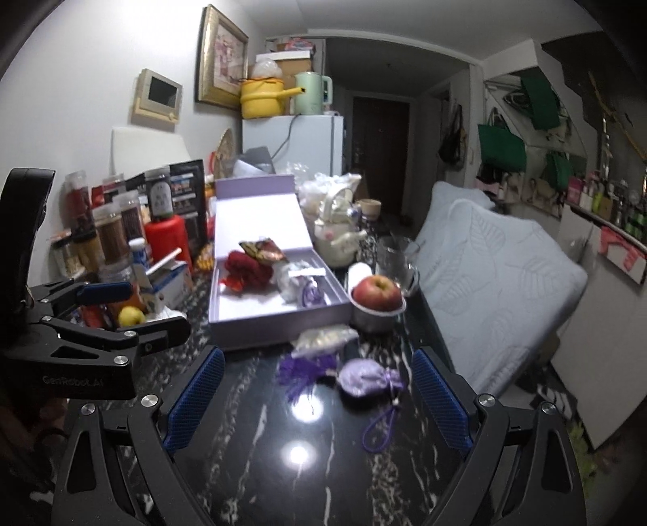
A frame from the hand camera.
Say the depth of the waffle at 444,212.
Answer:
There isn't a waffle in this view.
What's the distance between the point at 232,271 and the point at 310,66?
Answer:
Approximately 1292 mm.
